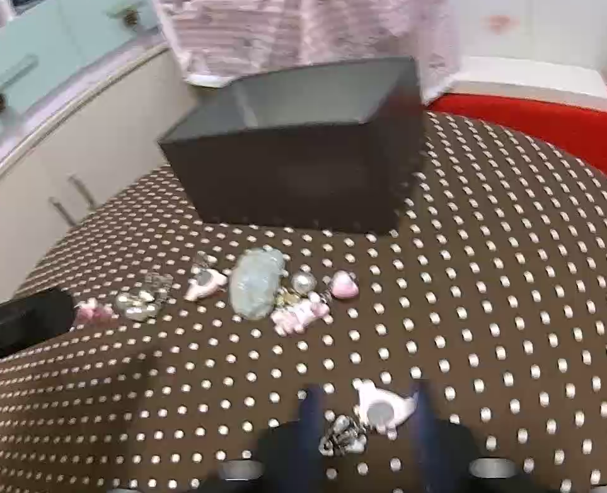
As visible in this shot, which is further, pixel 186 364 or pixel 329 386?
pixel 186 364

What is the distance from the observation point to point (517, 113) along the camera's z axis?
1.02 m

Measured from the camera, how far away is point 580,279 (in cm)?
14.7

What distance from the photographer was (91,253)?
0.31 m

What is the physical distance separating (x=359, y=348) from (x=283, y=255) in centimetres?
7.2

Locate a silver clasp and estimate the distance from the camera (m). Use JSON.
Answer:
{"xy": [342, 434], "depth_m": 0.134}

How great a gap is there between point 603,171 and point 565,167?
1100 millimetres

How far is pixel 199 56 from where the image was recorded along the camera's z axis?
931 millimetres

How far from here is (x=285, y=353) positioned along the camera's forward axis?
0.17 m

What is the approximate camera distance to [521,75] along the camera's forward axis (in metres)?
1.05

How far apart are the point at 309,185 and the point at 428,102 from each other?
1.08 m

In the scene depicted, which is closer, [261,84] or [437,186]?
[437,186]

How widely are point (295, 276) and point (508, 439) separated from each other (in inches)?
4.79

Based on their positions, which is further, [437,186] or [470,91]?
[470,91]

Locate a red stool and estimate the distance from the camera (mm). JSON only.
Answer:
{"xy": [533, 127], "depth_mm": 1016}

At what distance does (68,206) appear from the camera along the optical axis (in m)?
0.79

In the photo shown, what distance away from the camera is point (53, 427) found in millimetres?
182

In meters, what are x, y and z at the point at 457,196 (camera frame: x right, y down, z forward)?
(0.088, -0.031, 0.212)

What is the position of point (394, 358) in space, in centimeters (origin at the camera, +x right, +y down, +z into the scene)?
(3.7, 4.6, 15.2)
